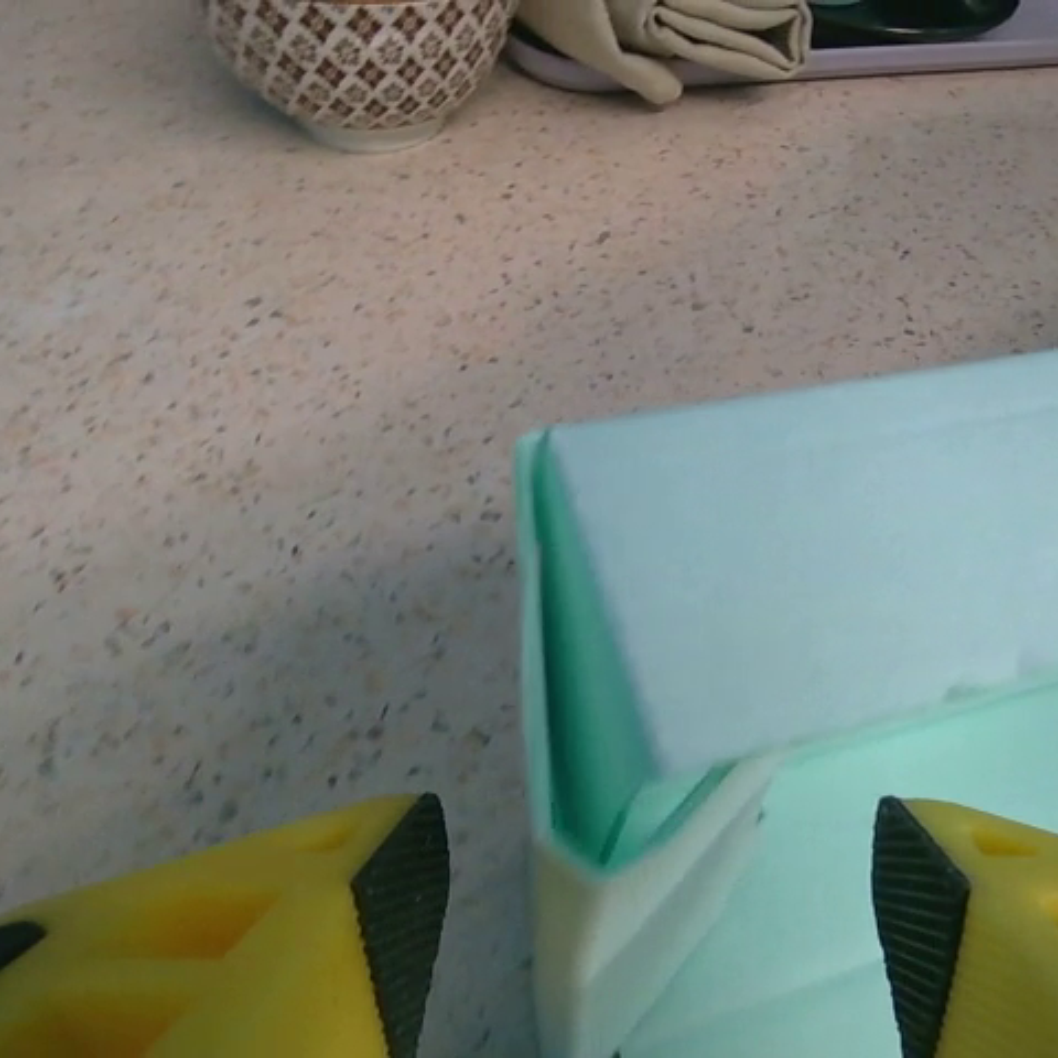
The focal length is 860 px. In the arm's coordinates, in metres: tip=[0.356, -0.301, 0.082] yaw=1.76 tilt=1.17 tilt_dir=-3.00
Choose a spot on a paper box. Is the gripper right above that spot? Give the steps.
Paper box: at (1032, 589)
Where the gripper would land: (659, 843)
Error right in the picture ≈ 0.033 m
Error up in the picture ≈ 0.016 m
Picture right, in the arm's axes = (cos(yaw), sin(yaw)) = (cos(1.76), sin(1.76)) = (-0.188, 0.982)
Picture up, in the arm's axes = (-sin(yaw), cos(yaw)) = (-0.982, -0.188)
Move = error right * picture right + error up * picture up = 0.033 * (-0.188, 0.982) + 0.016 * (-0.982, -0.188) = (-0.022, 0.029) m
Goal = tip + move = (0.356, -0.301) + (-0.022, 0.029) = (0.334, -0.272) m
Distance to move = sqrt((-0.022)^2 + 0.029^2) = 0.036 m
Lined up (within 0.02 m)? 0.036 >= 0.02, so no
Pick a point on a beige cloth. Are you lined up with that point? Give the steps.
Beige cloth: at (748, 38)
Where the gripper would land: (659, 843)
Error right in the picture ≈ 0.034 m
Error up in the picture ≈ 0.304 m
Picture right, in the arm's axes = (cos(yaw), sin(yaw)) = (cos(1.76), sin(1.76)) = (-0.188, 0.982)
Picture up, in the arm's axes = (-sin(yaw), cos(yaw)) = (-0.982, -0.188)
Move = error right * picture right + error up * picture up = 0.034 * (-0.188, 0.982) + 0.304 * (-0.982, -0.188) = (-0.305, -0.024) m
Goal = tip + move = (0.356, -0.301) + (-0.305, -0.024) = (0.051, -0.325) m
Distance to move = sqrt((-0.305)^2 + (-0.024)^2) = 0.306 m
Lined up (within 0.02 m)? 0.306 >= 0.02, so no
